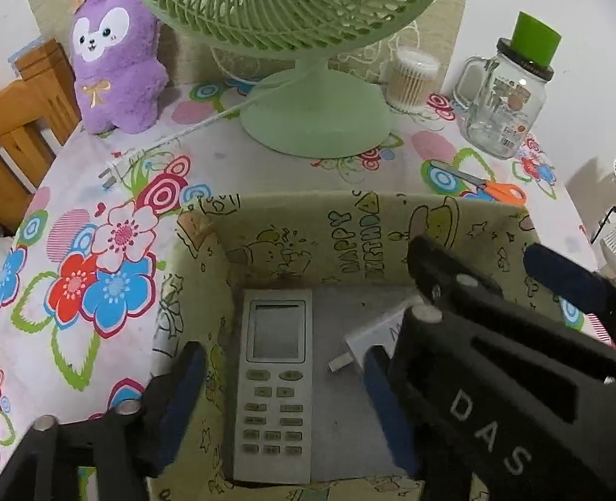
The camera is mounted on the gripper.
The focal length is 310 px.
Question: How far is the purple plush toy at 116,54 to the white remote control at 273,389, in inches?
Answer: Around 14.2 in.

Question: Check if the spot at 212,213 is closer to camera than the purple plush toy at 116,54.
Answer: yes

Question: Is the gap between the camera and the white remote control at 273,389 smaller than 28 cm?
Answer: yes

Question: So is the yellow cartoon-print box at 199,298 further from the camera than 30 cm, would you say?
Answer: no

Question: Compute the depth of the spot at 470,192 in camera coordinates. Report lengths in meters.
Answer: It's roughly 0.288 m from the lens.

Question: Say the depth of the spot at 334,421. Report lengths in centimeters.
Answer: It's about 17.0 cm away.

